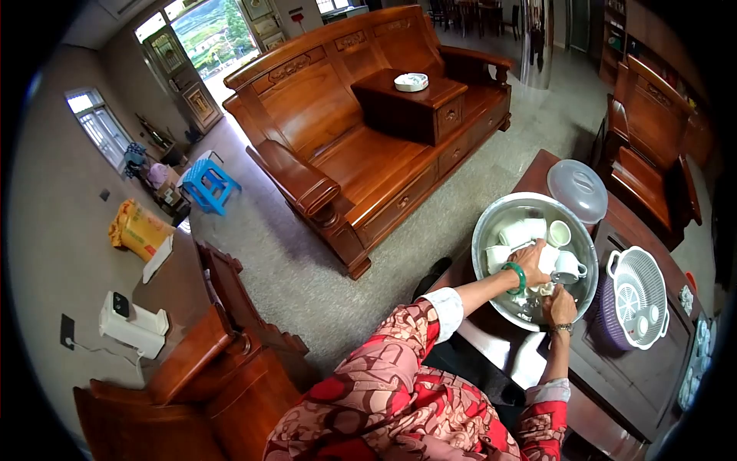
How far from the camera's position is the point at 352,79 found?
3.854 ft

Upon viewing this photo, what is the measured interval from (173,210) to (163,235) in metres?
1.02

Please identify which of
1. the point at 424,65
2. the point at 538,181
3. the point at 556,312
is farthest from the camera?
the point at 424,65

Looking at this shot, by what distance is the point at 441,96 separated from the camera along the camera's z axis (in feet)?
2.84

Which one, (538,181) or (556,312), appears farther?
(538,181)

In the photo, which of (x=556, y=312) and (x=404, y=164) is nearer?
(x=556, y=312)

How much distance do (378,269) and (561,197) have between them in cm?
90.9

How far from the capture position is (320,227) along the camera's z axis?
3.188 ft

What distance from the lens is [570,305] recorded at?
1.075ft

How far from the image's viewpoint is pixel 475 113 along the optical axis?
3.827ft

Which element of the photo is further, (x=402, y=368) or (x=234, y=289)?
(x=234, y=289)

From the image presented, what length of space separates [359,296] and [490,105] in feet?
4.58

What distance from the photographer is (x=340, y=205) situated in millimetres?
1031

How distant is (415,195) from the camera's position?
1.18 metres

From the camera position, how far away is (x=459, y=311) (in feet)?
1.03

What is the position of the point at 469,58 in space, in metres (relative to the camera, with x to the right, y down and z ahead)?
(0.735, -1.262, 1.289)

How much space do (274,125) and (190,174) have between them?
1096 mm

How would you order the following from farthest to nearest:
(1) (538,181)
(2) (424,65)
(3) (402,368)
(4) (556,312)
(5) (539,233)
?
(2) (424,65)
(1) (538,181)
(5) (539,233)
(4) (556,312)
(3) (402,368)

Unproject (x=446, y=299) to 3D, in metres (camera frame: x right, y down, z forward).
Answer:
(0.110, 0.099, 0.317)

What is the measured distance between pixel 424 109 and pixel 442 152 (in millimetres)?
300

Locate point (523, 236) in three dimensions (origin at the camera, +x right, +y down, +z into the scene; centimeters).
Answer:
(38.3, 1.7, 50.2)

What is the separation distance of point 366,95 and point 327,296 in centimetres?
116.2

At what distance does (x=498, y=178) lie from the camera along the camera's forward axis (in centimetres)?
129.1
